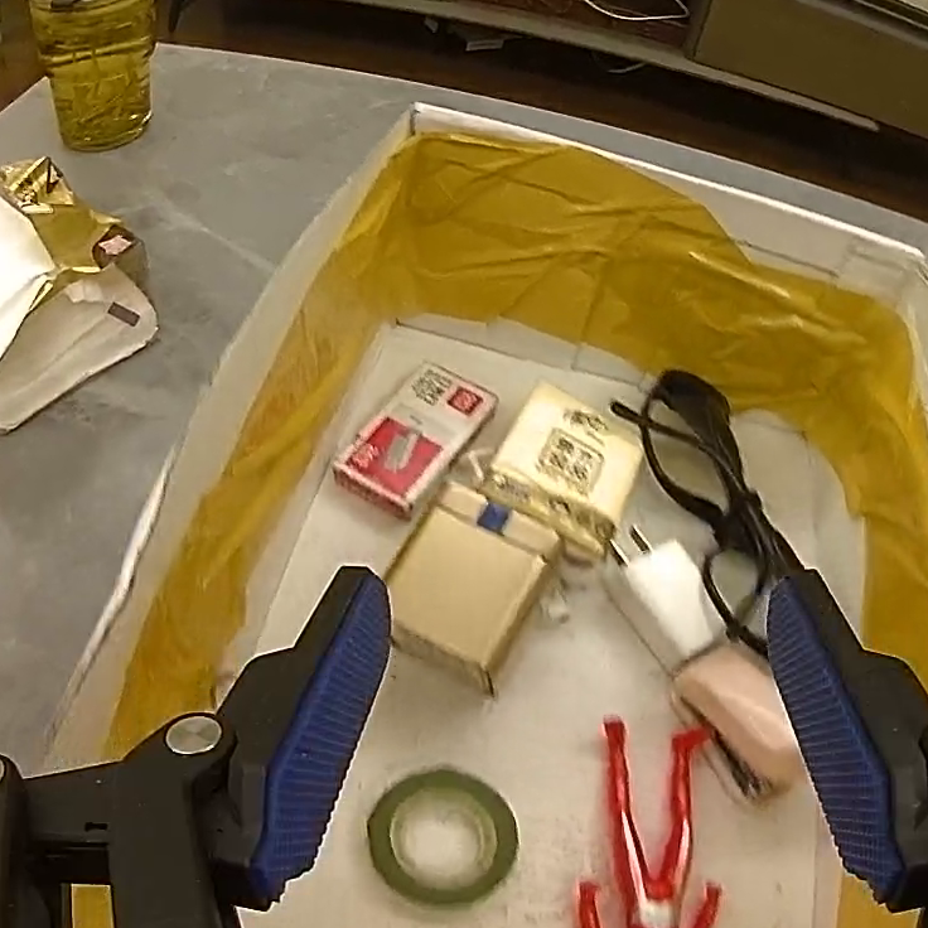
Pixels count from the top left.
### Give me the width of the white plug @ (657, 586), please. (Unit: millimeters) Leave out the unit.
33

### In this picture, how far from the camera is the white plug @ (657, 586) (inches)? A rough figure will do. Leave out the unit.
11

